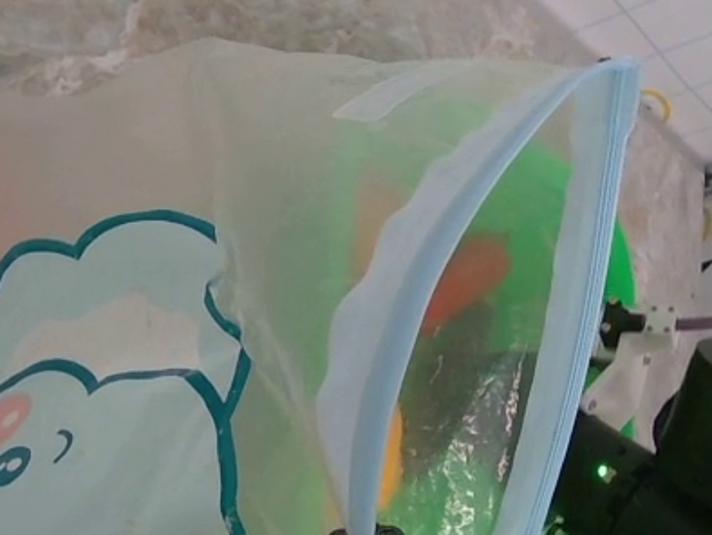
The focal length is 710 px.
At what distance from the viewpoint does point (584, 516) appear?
0.346m

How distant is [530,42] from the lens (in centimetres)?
63.1

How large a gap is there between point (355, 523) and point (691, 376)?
26.8 centimetres

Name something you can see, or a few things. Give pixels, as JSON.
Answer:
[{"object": "zipper", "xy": [595, 279]}]

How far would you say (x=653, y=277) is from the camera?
0.721 meters

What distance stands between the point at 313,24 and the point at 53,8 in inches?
6.55

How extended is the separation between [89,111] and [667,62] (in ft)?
1.999

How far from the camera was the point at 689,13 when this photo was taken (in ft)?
2.195

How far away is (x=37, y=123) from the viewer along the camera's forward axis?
12.80 inches

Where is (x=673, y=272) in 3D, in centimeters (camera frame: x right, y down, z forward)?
(33.8, 0.5, 75.3)

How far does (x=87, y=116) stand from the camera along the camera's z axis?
338 mm

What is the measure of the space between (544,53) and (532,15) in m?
0.034

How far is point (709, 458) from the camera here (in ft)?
0.978

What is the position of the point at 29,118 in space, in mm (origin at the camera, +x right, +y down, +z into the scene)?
(-149, -68, 327)

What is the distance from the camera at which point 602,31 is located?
709mm
